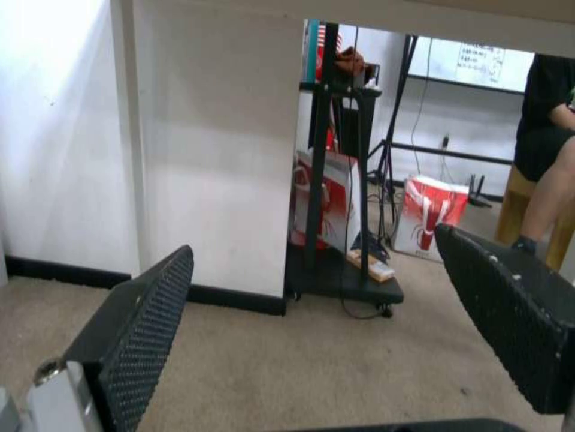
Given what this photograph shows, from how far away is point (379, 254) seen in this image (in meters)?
1.25

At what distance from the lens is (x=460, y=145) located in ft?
9.33

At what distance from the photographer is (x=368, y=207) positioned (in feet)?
6.70

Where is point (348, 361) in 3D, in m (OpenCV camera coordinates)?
(0.167, 0.298, 0.827)

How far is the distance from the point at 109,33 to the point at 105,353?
932 millimetres

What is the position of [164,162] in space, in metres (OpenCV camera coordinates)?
(-0.368, -0.129, 0.854)

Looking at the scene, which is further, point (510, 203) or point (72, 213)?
point (510, 203)

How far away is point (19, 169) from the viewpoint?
878mm

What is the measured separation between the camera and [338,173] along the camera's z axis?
101.7cm

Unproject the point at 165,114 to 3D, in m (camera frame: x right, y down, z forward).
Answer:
(-0.351, -0.226, 0.820)

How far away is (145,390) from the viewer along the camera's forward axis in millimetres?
81

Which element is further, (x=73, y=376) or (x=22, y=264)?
(x=22, y=264)

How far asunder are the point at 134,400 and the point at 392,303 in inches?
40.69

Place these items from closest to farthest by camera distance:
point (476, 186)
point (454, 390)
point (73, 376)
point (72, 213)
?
point (73, 376), point (454, 390), point (72, 213), point (476, 186)

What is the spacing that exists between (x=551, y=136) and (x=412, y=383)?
1394 mm

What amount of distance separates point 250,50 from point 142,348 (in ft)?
2.60

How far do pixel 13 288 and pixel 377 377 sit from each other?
3.736ft

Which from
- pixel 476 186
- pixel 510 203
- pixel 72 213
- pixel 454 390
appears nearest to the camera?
pixel 454 390

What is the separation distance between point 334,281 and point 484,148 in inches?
103.22

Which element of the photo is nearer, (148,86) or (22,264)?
(148,86)

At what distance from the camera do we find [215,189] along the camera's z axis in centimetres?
87.1

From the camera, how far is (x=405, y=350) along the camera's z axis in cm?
89.8

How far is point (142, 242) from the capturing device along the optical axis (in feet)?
2.78
